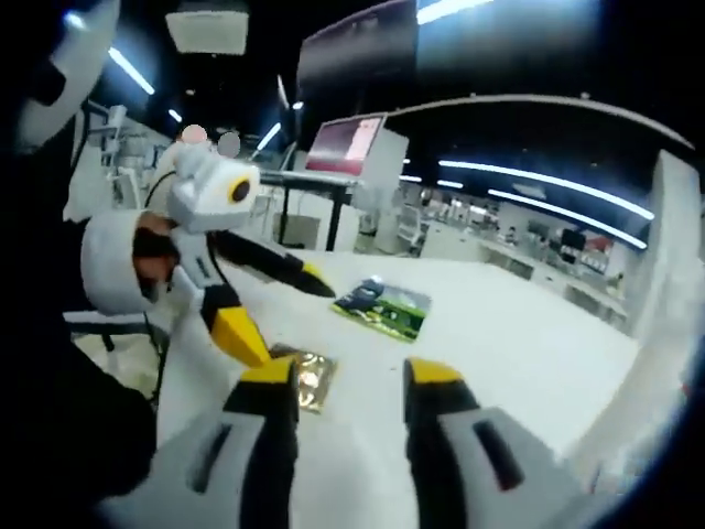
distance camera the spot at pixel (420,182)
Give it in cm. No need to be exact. 562
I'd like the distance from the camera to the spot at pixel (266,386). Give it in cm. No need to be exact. 8
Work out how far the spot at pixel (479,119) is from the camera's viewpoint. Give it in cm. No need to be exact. 294
